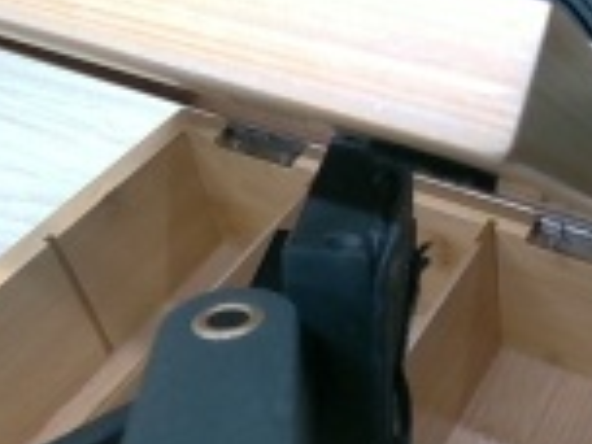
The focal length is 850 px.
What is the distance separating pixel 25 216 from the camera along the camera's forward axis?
456 millimetres

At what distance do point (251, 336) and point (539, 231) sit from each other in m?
0.223

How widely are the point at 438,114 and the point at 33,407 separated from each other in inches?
11.81

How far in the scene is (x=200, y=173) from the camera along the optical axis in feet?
1.194

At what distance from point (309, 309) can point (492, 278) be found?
0.751 feet

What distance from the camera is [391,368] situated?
3.12 inches

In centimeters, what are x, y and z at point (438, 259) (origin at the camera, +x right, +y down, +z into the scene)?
(5.1, 1.3, 30.4)

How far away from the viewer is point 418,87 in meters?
0.068

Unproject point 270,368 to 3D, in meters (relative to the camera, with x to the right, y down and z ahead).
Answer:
(-0.001, 0.011, 0.066)

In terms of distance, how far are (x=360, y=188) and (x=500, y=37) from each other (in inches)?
0.92

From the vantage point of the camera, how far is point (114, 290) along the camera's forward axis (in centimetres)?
35.1

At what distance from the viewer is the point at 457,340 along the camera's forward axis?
28.7 centimetres

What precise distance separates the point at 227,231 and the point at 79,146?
5.65 inches

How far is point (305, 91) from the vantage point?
7.3 centimetres

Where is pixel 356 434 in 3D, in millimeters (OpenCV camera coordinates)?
(6, 19, 79)

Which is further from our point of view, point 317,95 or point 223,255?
point 223,255

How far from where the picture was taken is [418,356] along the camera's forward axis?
265mm

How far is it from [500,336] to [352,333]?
0.259 metres

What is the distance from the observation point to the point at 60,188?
46.6cm

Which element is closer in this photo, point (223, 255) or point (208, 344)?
point (208, 344)
